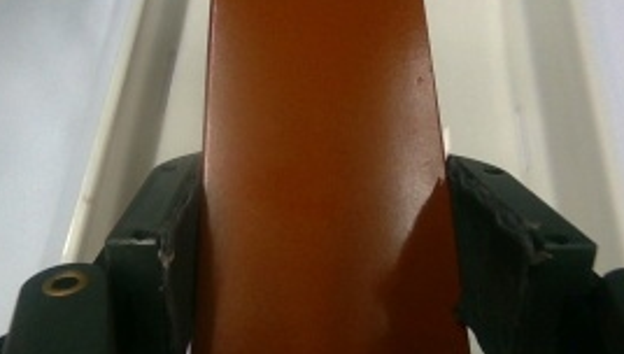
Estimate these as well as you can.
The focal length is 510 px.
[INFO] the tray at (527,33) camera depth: 27.9 centimetres
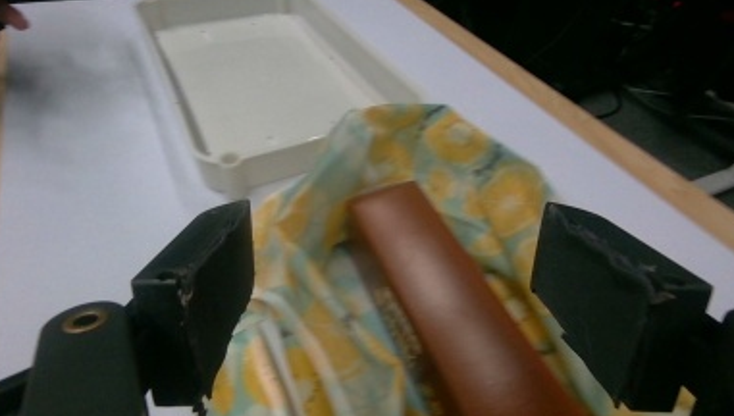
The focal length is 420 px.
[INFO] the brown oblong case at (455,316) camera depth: 21.0 centimetres
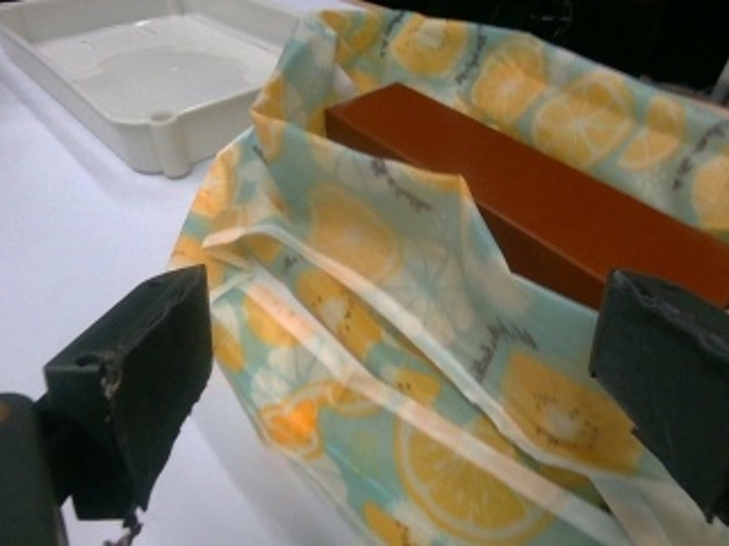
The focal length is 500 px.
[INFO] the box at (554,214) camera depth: 18.3 centimetres
